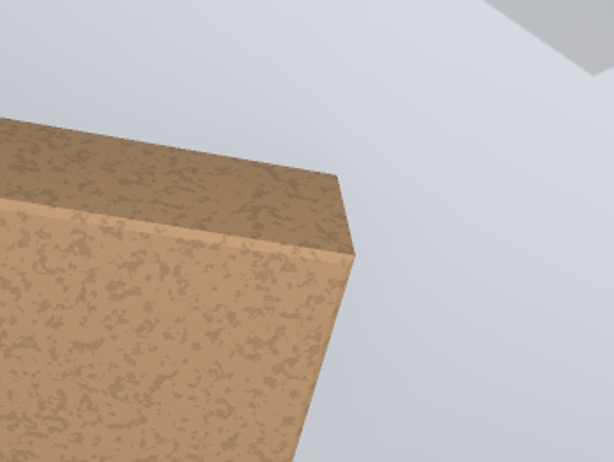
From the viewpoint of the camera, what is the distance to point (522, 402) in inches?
5.20

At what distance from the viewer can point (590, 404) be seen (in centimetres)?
13.3

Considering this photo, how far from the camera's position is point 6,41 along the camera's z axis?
10.1 centimetres

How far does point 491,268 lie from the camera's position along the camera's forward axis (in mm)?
121

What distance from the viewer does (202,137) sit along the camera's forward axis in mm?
109

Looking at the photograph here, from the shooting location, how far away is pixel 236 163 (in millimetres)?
108
